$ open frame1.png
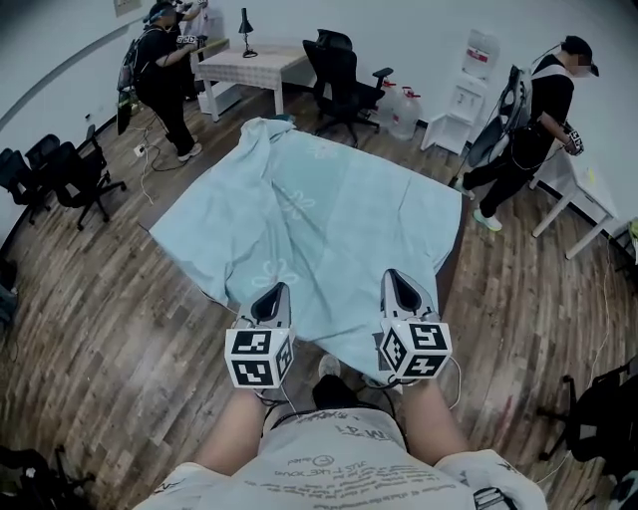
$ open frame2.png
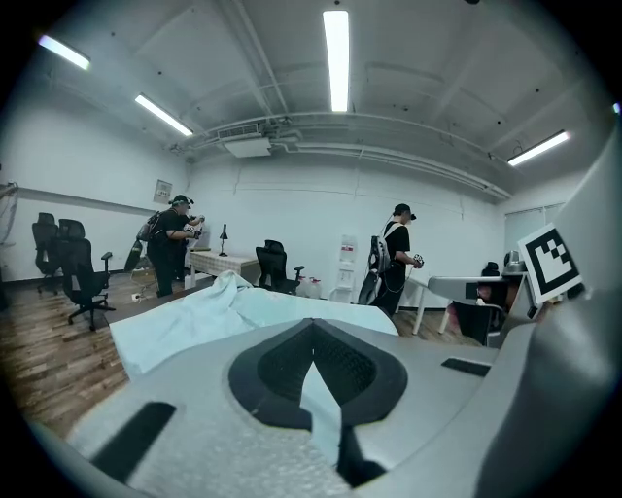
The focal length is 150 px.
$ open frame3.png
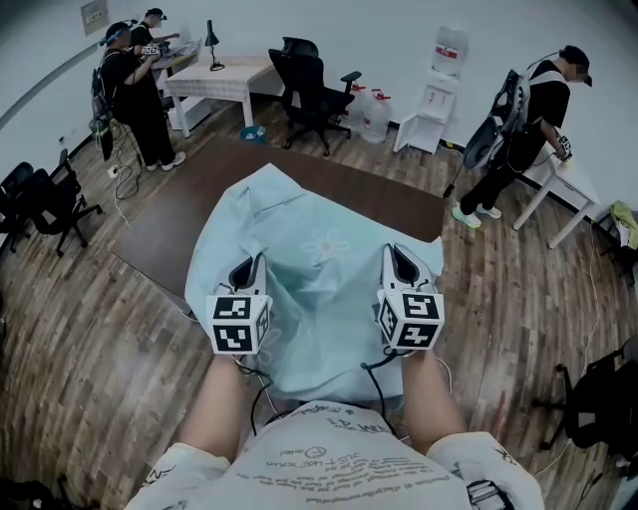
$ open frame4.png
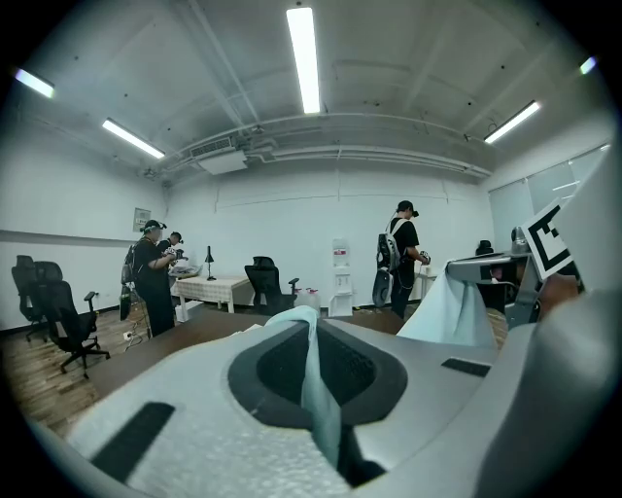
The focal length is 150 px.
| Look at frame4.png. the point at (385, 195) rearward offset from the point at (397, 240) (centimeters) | 113 |
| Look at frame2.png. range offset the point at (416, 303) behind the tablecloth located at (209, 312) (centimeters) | 193 |
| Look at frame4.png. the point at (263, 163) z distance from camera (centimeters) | 277 |
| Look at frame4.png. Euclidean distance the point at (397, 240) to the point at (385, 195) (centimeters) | 154 |
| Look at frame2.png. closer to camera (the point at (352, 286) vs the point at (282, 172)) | point at (352, 286) |
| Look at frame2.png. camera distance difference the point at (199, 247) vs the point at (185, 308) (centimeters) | 255 |
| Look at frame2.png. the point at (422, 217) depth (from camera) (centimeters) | 244 |
